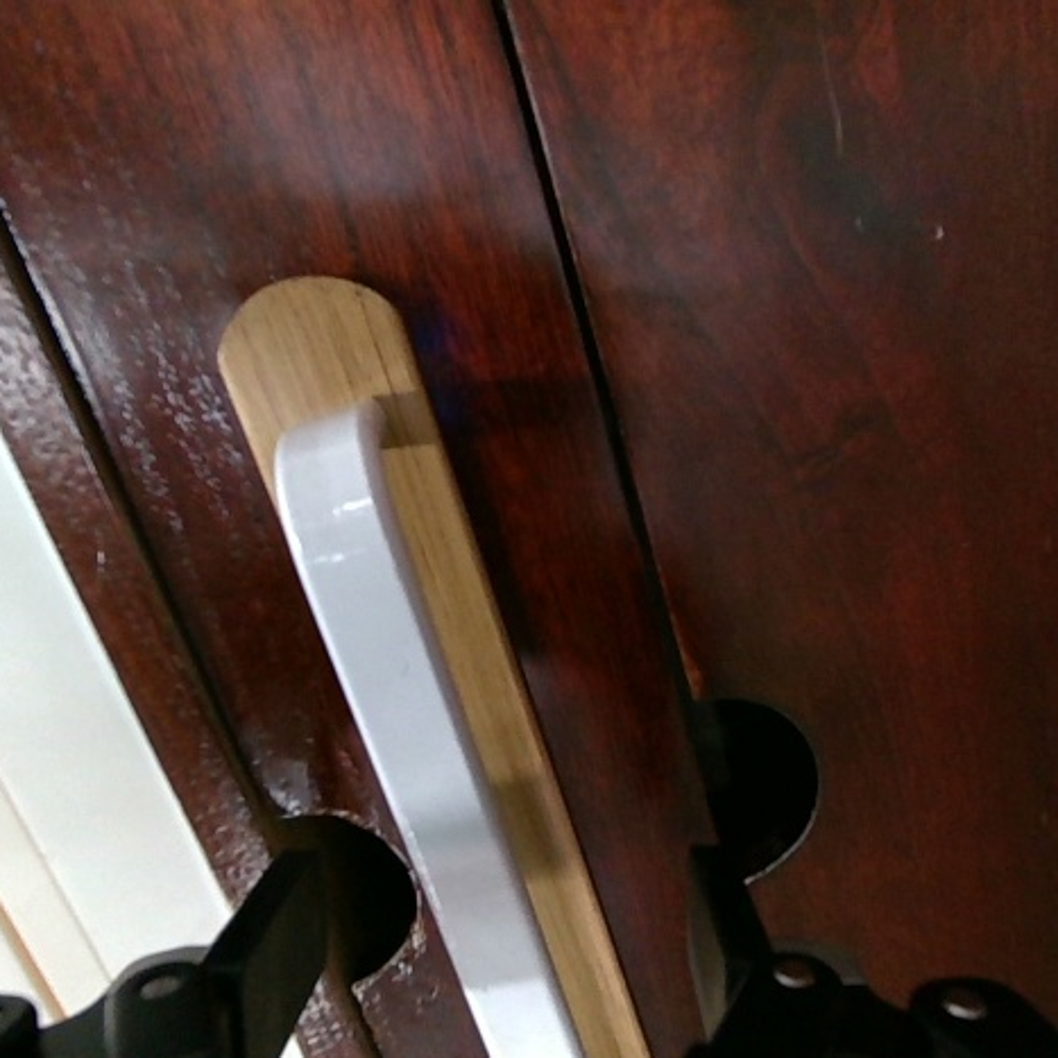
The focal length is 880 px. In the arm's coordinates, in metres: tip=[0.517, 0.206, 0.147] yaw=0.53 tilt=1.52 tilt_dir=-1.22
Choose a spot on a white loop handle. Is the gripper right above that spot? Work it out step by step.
White loop handle: pixel (406, 746)
Spot straight below the gripper: (523, 829)
Offset right in the image ≈ -0.025 m
Offset up in the image ≈ 0.036 m
Image right, in the arm's axes = (cos(yaw), sin(yaw)) = (cos(0.53), sin(0.53)) = (0.863, 0.506)
Image up, in the arm's axes = (-sin(yaw), cos(yaw)) = (-0.506, 0.863)
Move = offset right × image right + offset up × image up = -0.025 × (0.863, 0.506) + 0.036 × (-0.506, 0.863) = (-0.040, 0.018) m
Goal = tip + move = (0.517, 0.206) + (-0.040, 0.018) = (0.477, 0.224) m
Distance to move = √((-0.040)² + 0.018²) = 0.044 m
Lined up (within 0.02 m)? 0.044 ≥ 0.02, so no
